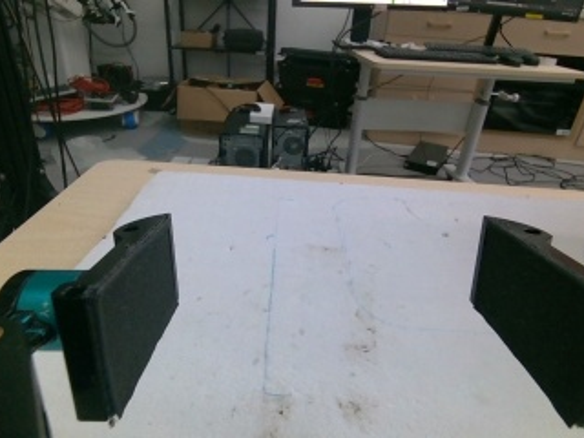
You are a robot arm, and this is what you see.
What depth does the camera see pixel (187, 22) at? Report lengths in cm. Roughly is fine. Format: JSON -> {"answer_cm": 299}
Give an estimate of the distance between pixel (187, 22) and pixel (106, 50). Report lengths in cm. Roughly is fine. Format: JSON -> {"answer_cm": 64}
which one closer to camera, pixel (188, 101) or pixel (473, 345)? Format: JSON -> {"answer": "pixel (473, 345)"}
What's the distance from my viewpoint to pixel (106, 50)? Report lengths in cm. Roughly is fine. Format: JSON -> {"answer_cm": 297}
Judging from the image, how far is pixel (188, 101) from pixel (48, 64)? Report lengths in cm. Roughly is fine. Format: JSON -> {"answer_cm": 92}
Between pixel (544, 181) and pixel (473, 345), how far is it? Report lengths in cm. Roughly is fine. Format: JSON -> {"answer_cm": 248}
